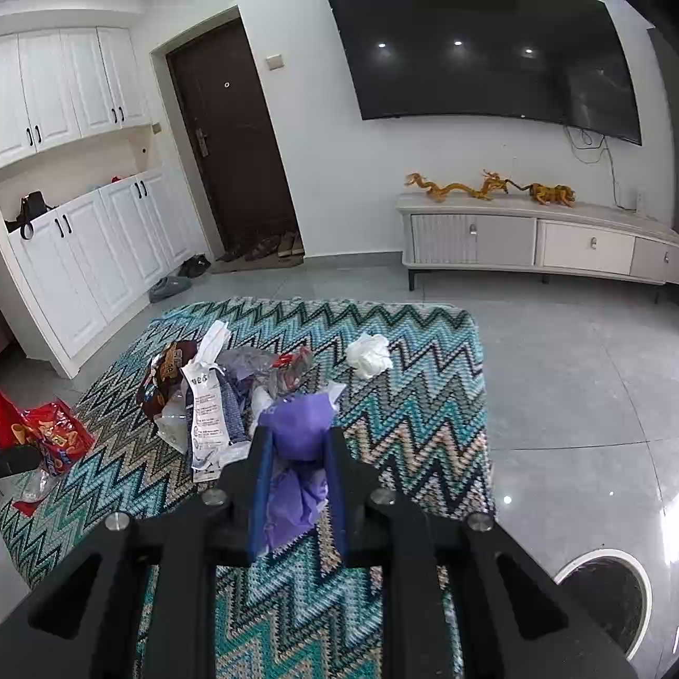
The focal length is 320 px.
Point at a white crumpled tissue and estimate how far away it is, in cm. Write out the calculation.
Position in the image: (369, 355)
Edge pixels: (348, 366), (388, 344)
Size in the image = sqrt((388 - 348)^2 + (366 - 344)^2) = 46 px
Actual size: about 5.3 cm
Distance from the camera = focal length * actual size / size in the image = 320 * 5.3 / 46 = 36.9 cm
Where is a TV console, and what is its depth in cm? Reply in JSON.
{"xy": [549, 235], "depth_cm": 100.6}
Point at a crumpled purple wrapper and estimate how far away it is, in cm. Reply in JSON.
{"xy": [301, 429], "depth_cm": 11.9}
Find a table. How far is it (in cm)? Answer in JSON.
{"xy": [408, 418], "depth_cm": 30.6}
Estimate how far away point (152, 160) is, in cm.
206.5
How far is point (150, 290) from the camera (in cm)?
212.5
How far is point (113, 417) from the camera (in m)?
0.411
